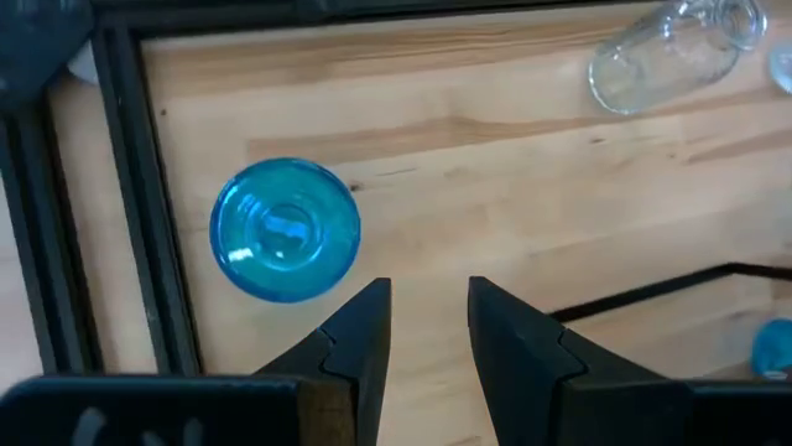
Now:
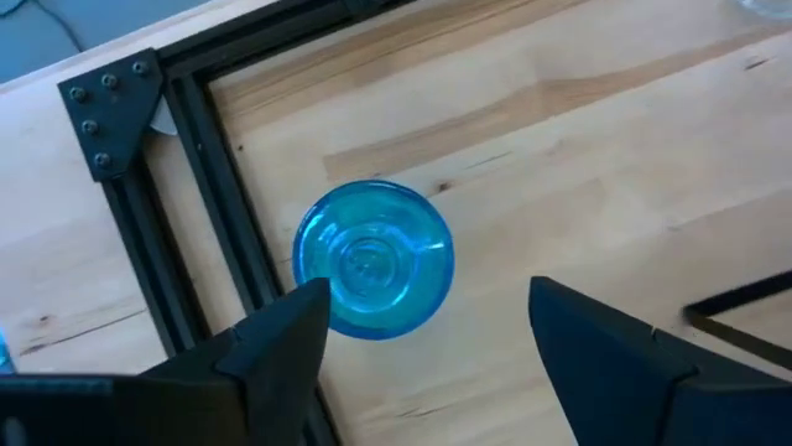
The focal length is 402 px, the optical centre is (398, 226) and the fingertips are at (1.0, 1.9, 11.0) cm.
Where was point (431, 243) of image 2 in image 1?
[342, 227]
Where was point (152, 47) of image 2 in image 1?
out of view
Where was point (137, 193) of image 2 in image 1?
[33, 133]
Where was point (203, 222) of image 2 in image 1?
[106, 175]
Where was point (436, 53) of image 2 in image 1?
[369, 72]
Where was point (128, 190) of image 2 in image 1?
[22, 128]
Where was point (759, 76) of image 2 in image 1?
[598, 150]
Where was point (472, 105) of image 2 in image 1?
[391, 123]
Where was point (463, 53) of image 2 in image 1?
[391, 78]
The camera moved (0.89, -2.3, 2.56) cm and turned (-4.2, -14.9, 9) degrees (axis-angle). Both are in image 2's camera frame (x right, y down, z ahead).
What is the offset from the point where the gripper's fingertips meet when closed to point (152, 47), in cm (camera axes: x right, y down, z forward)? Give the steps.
In image 1: out of view, so can't triangulate
Depth by eye ≈ 23.5 cm
Right of the camera ≈ -14.6 cm
Down from the camera ≈ -10.6 cm
Offset = (right, down, depth) - fingertips = (-14.6, -10.6, 23.5) - (1.0, 1.9, 11.0) = (-15.6, -12.5, 12.5) cm
Between the fingers? no
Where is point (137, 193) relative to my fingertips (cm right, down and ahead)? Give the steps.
In image 1: (33, 133)
Lens distortion: small
Corrected for the turn = (33, 133) rotated by (4.2, 14.9, -9) degrees = (177, 162)
Parallax in x = 177 - 137 = 40 px
Pixels from centre = 177 - 398 = -221 px
Depth = (focal length × move right - pixels from centre × move ahead) / parallax = (402 × 0.89 - (-221) × 2.56) / 40 = (357.78 - (-565.76)) / 40 = 923.54 / 40 = 23.1 cm
Right of the camera = (x - centre x) × depth / focal length = (137 - 398) × 23.1 / 402 = -15.0 cm
Down from the camera = (y - centre y) × depth / focal length = (193 - 226) × 23.1 / 402 = -1.9 cm
Offset = (right, down, depth) - fingertips = (-15.0, -1.9, 23.1) - (1.0, 1.9, 11.0) = (-16.0, -3.8, 12.1) cm
Between the fingers? no
